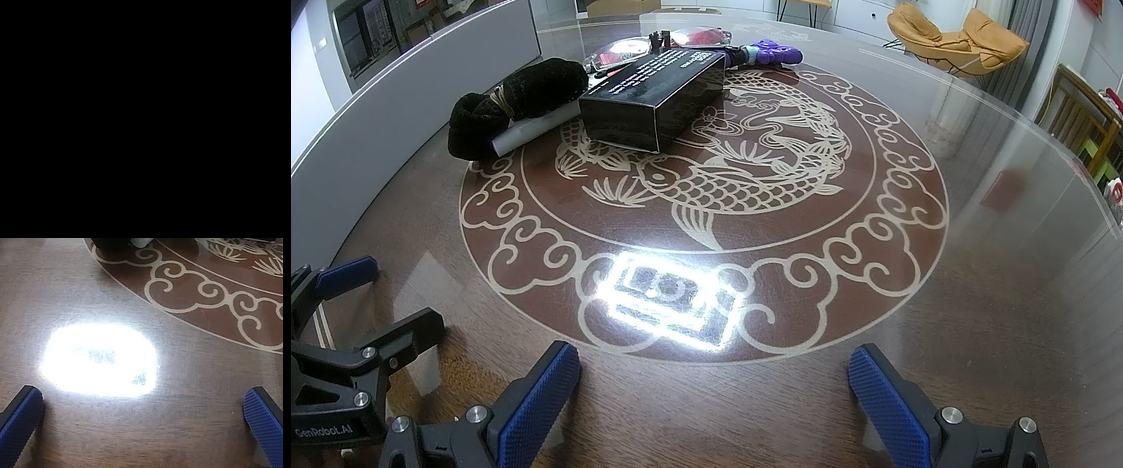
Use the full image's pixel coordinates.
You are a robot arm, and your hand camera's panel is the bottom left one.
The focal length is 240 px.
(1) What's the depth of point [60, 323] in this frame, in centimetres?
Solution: 14.2 cm or so.
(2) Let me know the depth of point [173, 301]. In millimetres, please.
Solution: 149 mm from the camera.
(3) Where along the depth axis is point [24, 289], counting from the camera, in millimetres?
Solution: Depth: 156 mm.
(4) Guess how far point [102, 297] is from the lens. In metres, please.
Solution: Depth: 0.151 m.
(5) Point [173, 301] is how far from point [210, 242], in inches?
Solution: It comes to 3.0 in.
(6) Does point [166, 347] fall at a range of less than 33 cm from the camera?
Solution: yes
